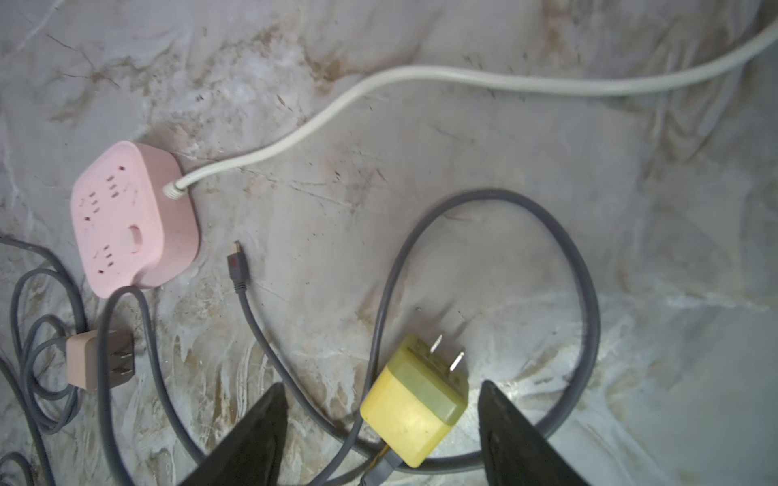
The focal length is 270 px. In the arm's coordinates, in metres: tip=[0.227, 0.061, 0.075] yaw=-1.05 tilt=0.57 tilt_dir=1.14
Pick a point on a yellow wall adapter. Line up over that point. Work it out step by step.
Yellow wall adapter: pixel (414, 404)
Going straight down, the gripper lands at: (419, 342)
Gap right in the image ≈ -0.001 m
Gap up in the image ≈ -0.025 m
Image right, in the arm's axes = (cos(yaw), sin(yaw)) = (cos(-1.05), sin(-1.05)) = (0.498, -0.867)
Image up, in the arm's axes = (-sin(yaw), cos(yaw)) = (0.867, 0.498)
Move = gap right * image right + gap up * image up = -0.001 * (0.498, -0.867) + (-0.025) * (0.867, 0.498) = (-0.022, -0.012) m
Target = tip + move = (0.227, 0.061) + (-0.022, -0.012) = (0.205, 0.049) m
Length of the move = sqrt((-0.022)^2 + (-0.012)^2) = 0.025 m
Lined up before moving (within 0.02 m)? 0.025 >= 0.02, so no
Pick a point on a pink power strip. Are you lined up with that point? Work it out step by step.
Pink power strip: pixel (131, 218)
Going straight down, the gripper lands at: (419, 342)
Gap right in the image ≈ -0.206 m
Gap up in the image ≈ 0.064 m
Image right, in the arm's axes = (cos(yaw), sin(yaw)) = (cos(-1.05), sin(-1.05)) = (0.498, -0.867)
Image up, in the arm's axes = (-sin(yaw), cos(yaw)) = (0.867, 0.498)
Move = gap right * image right + gap up * image up = -0.206 * (0.498, -0.867) + 0.064 * (0.867, 0.498) = (-0.047, 0.210) m
Target = tip + move = (0.227, 0.061) + (-0.047, 0.210) = (0.180, 0.271) m
Length of the move = sqrt((-0.047)^2 + 0.210^2) = 0.215 m
Lined up (within 0.02 m)? 0.215 >= 0.02, so no
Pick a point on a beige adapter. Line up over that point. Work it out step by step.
Beige adapter: pixel (86, 359)
Going straight down, the gripper lands at: (419, 342)
Gap right in the image ≈ -0.270 m
Gap up in the image ≈ -0.040 m
Image right, in the arm's axes = (cos(yaw), sin(yaw)) = (cos(-1.05), sin(-1.05)) = (0.498, -0.867)
Image up, in the arm's axes = (-sin(yaw), cos(yaw)) = (0.867, 0.498)
Move = gap right * image right + gap up * image up = -0.270 * (0.498, -0.867) + (-0.040) * (0.867, 0.498) = (-0.169, 0.214) m
Target = tip + move = (0.227, 0.061) + (-0.169, 0.214) = (0.058, 0.275) m
Length of the move = sqrt((-0.169)^2 + 0.214^2) = 0.273 m
Lined up before moving (within 0.02 m)? 0.273 >= 0.02, so no
